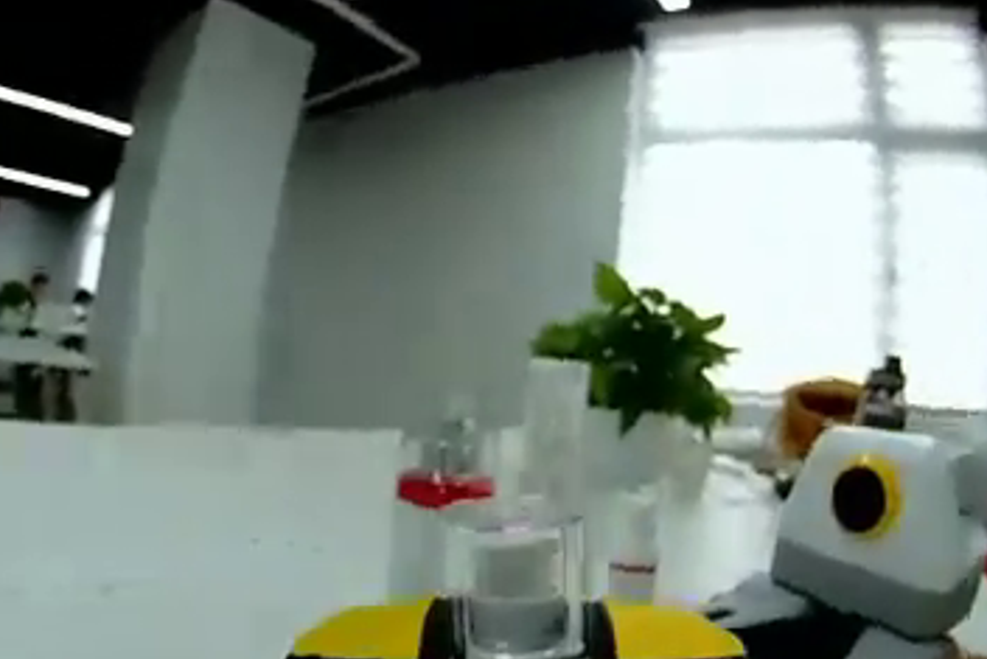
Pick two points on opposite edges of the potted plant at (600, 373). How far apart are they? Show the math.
Physical size ≈ 35.9 cm
Opposite edges: (532, 343), (714, 425)
Size in the image = √((714 - 532)² + (425 - 343)²) = 200 px
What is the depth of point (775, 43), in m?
2.30
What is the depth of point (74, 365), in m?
1.92
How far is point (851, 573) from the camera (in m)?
0.16
